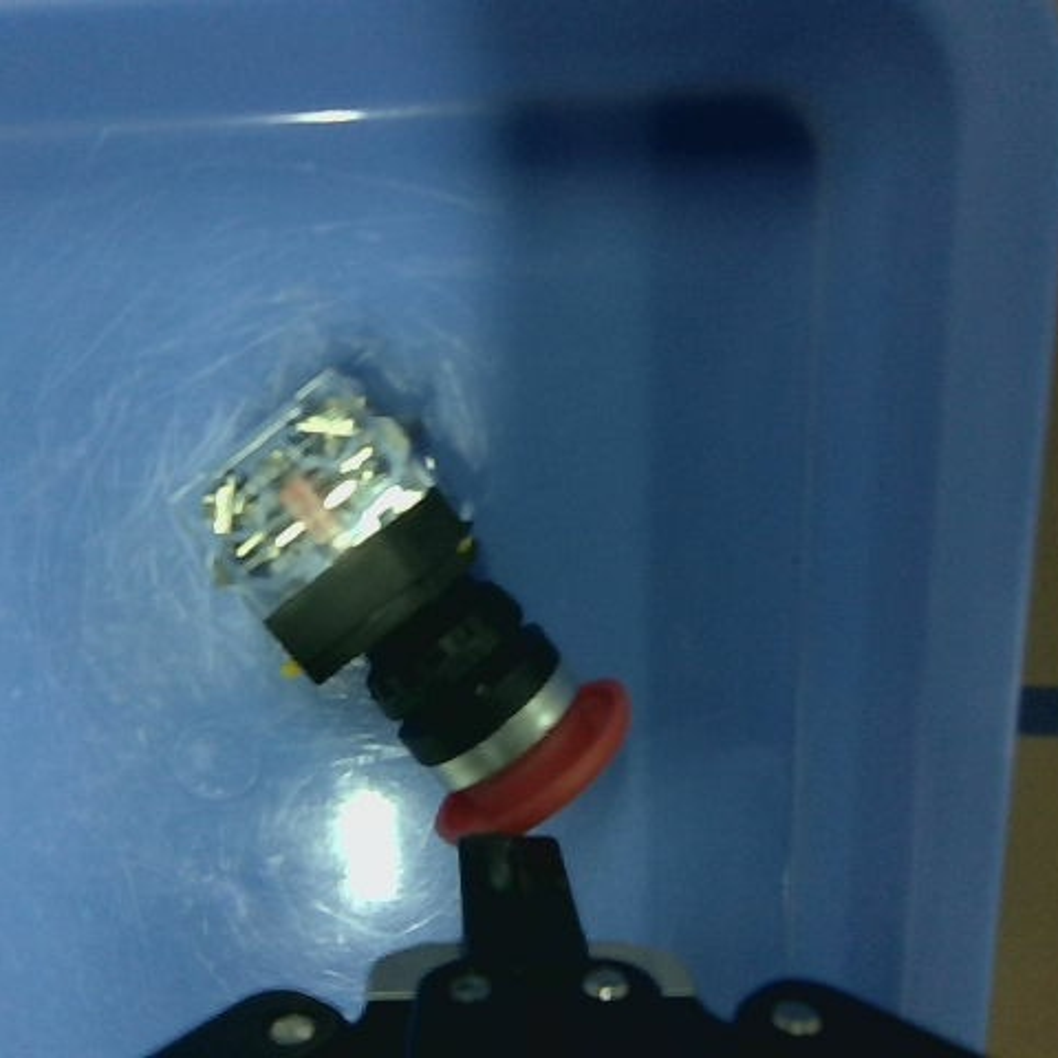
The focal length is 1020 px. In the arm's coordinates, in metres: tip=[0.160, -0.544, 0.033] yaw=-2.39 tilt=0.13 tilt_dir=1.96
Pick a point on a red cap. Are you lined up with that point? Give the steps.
Red cap: pixel (552, 761)
Where the gripper would land: (499, 783)
Gap right in the image ≈ 0.008 m
Gap up in the image ≈ 0.019 m
Image right, in the arm's axes = (cos(yaw), sin(yaw)) = (cos(-2.39), sin(-2.39)) = (-0.731, -0.683)
Image up, in the arm's axes = (-sin(yaw), cos(yaw)) = (0.683, -0.731)
Move = gap right × image right + gap up × image up = 0.008 × (-0.731, -0.683) + 0.019 × (0.683, -0.731) = (0.007, -0.019) m
New position = tip + move = (0.160, -0.544) + (0.007, -0.019) = (0.167, -0.563) m
Length of the move = √(0.007² + (-0.019)²) = 0.02025 m
Lined up (within 0.02 m)? 0.02025 ≥ 0.02, so no
